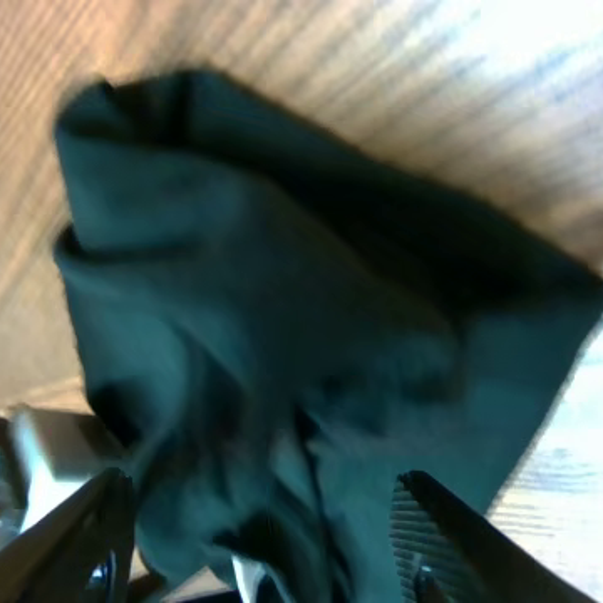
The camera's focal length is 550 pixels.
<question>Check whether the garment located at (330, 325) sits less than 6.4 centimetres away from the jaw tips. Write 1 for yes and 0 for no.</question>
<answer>0</answer>
